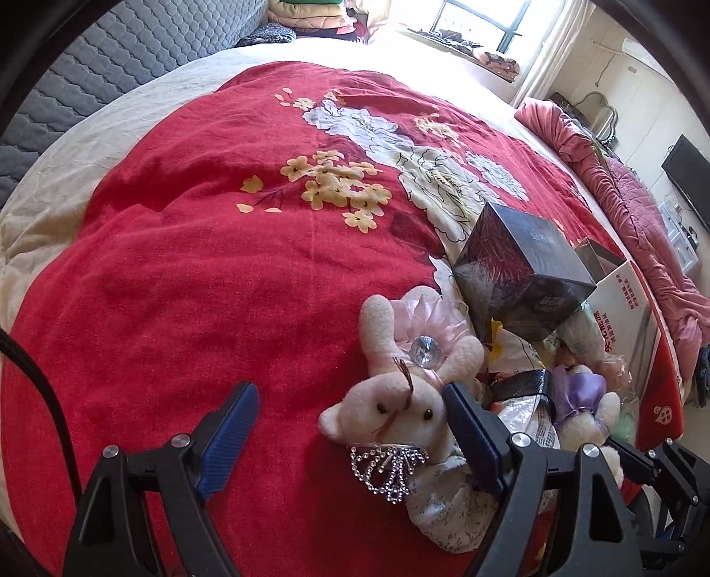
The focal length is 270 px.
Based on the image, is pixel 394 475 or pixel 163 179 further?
pixel 163 179

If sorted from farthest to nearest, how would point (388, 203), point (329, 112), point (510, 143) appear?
point (510, 143) → point (329, 112) → point (388, 203)

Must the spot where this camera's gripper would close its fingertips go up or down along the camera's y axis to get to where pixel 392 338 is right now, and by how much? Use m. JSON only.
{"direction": "up", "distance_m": 0.022}

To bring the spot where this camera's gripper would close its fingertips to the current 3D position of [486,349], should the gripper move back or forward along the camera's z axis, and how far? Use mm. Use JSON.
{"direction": "forward", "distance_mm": 31}

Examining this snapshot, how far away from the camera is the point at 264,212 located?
0.175 metres

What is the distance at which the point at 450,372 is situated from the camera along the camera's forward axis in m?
0.112

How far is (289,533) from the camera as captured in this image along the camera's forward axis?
85 mm

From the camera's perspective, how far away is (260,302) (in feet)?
0.433

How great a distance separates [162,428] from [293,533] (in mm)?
74

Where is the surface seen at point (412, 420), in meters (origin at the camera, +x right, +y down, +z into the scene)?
(0.023, 0.043, 0.099)

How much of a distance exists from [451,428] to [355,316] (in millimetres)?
77

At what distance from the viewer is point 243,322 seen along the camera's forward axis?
125mm

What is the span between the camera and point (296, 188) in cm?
19.2

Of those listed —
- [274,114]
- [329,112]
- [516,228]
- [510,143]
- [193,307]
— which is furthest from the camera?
[510,143]

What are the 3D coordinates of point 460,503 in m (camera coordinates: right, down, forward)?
(0.049, 0.088, 0.094)

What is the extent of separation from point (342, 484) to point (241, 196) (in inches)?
7.74

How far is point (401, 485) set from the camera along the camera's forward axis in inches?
3.63

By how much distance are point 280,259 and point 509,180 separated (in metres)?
0.375

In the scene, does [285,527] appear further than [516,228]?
No

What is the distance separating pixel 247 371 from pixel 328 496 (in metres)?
0.068

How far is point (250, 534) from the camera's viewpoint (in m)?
0.080

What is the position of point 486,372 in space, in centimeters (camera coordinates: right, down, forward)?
(8.3, 3.8, 15.2)

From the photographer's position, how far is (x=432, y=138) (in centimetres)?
32.8

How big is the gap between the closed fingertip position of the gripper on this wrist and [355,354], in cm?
1.5

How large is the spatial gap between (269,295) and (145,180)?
158 mm

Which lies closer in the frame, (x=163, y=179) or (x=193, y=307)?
(x=193, y=307)

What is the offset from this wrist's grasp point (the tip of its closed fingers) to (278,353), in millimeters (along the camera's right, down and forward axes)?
(-35, -14, -5)
